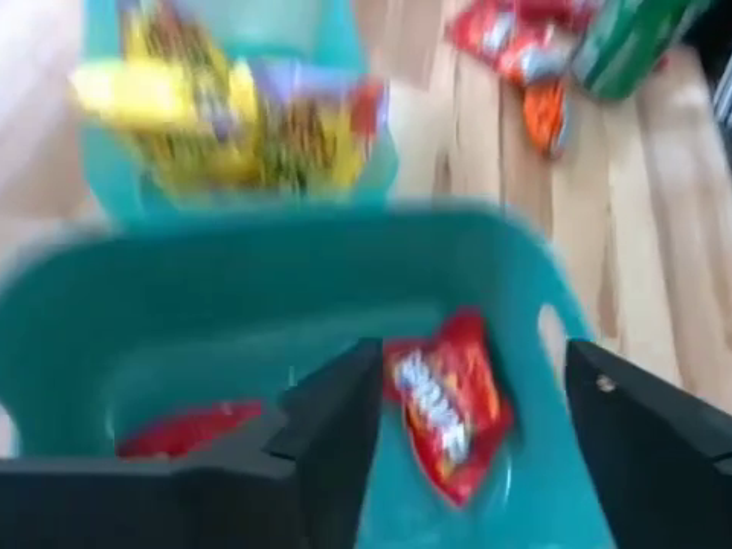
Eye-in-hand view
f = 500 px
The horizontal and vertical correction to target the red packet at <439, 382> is 0.3 in to the left and 2.8 in down.
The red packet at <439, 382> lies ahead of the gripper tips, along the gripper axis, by 4.3 in.
